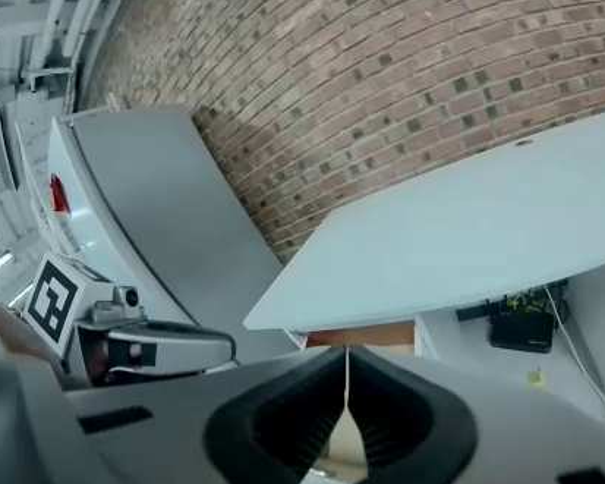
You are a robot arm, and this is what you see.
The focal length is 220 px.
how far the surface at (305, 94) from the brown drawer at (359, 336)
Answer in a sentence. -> Between the surface at (305, 94) and the brown drawer at (359, 336), the distance is 81.1 cm.
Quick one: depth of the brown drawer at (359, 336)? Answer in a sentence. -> Along the camera's viewing axis, the brown drawer at (359, 336) is 47.2 cm out.
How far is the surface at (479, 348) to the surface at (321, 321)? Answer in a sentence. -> A string stretched from the surface at (479, 348) to the surface at (321, 321) would measure 85.6 cm.
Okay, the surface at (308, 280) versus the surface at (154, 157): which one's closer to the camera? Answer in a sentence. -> For the surface at (308, 280) versus the surface at (154, 157), closer to the camera is the surface at (308, 280).
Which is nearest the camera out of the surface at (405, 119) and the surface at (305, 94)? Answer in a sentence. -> Looking at the surface at (405, 119) and the surface at (305, 94), what sits nearer the lens is the surface at (405, 119).
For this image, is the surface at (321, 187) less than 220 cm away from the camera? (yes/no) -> yes
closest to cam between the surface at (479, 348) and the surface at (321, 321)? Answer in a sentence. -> Comparing the surface at (479, 348) with the surface at (321, 321), the nearer to the camera is the surface at (321, 321).
